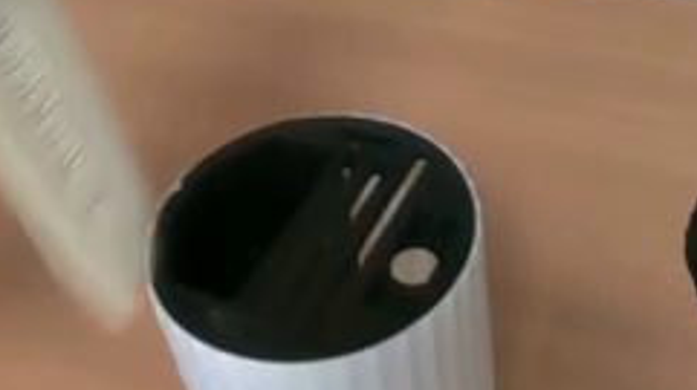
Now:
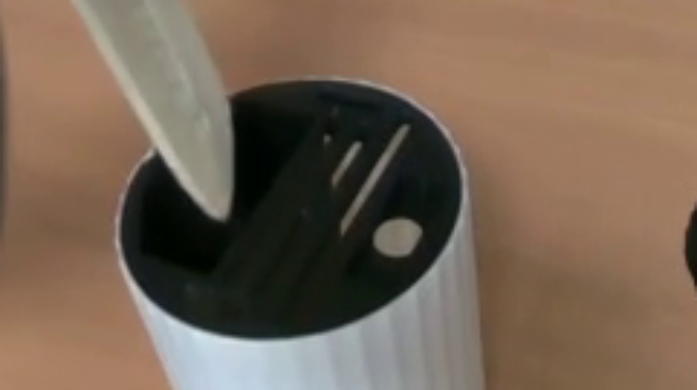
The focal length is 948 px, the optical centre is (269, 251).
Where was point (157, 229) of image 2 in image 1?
[184, 257]
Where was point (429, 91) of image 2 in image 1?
[445, 127]
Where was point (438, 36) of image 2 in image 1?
[452, 72]
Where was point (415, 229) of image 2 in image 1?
[430, 258]
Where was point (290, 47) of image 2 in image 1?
[308, 82]
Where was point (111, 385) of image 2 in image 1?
out of view
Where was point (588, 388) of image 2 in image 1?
out of view
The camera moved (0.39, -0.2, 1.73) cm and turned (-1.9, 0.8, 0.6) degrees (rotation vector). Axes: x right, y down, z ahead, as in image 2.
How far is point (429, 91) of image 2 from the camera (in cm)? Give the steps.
In image 1: (445, 127)
Lens distortion: small
With the camera's turn undone = (445, 127) rotated by (1.9, -0.8, -0.6) degrees = (431, 93)
Disparity in x = 431 − 429 = 2 px, too small to triangulate
Depth ≈ 73.6 cm
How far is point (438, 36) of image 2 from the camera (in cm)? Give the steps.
In image 1: (452, 72)
Lens distortion: small
With the camera's turn undone = (452, 72) rotated by (1.9, -0.8, -0.6) degrees = (437, 38)
Disparity in y = 38 − 36 = 2 px, too small to triangulate
Depth ≈ 78.5 cm
